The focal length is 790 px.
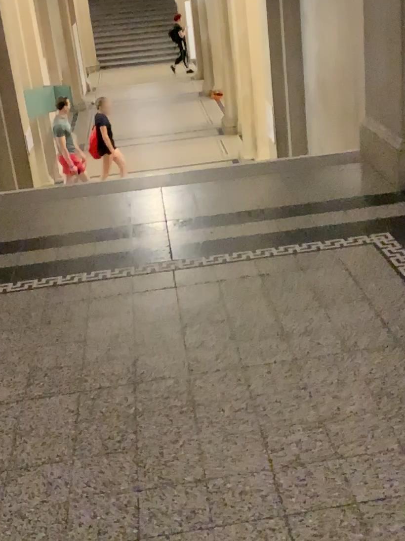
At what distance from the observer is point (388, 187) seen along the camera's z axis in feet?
14.9

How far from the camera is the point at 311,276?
363 cm

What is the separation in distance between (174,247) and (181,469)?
186 centimetres

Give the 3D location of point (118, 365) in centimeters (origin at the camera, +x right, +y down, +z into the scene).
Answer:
(-32, 36, 307)

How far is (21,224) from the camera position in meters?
4.71

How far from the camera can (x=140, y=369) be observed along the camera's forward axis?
3025 mm

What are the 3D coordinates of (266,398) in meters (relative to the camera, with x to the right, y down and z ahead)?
(0.22, 0.44, 2.74)

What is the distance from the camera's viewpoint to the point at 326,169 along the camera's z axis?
471 cm

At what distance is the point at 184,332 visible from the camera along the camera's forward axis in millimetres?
3265

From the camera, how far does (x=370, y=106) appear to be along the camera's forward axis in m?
4.70

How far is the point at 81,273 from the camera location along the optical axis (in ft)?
13.0

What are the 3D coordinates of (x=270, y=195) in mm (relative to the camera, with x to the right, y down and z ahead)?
(397, -440, 4578)

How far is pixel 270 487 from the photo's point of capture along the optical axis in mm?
2311
